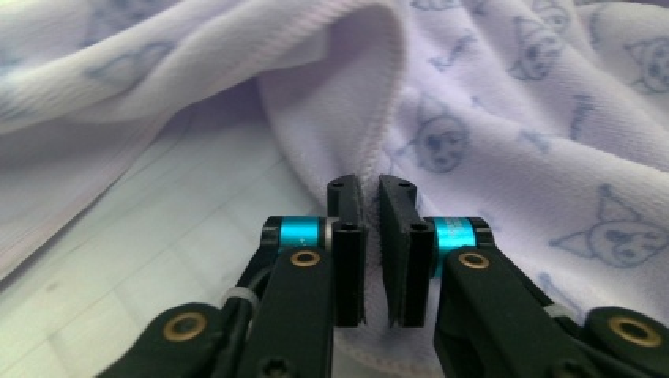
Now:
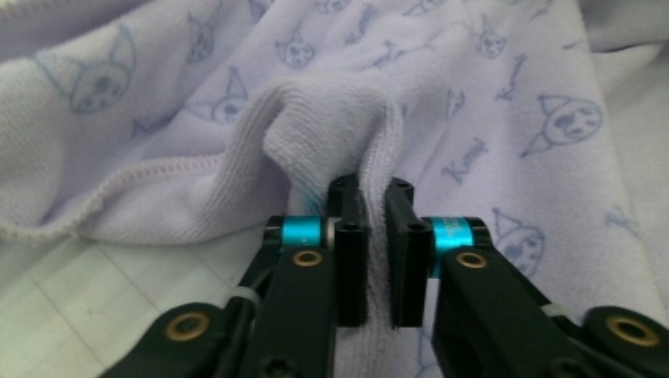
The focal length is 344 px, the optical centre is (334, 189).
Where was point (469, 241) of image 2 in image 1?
on the gripper
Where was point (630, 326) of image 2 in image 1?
on the gripper
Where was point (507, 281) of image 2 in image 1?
on the gripper
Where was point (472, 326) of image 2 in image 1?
on the gripper
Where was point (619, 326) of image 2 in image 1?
on the gripper
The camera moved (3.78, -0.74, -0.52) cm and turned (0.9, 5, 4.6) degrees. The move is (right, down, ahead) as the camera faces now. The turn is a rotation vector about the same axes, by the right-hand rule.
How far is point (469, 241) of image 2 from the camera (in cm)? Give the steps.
Match in image 1: it moves with the camera, so can't triangulate
Depth ≈ 7.8 cm
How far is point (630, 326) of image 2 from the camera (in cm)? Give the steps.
Match in image 1: it moves with the camera, so can't triangulate
Depth ≈ 5.5 cm
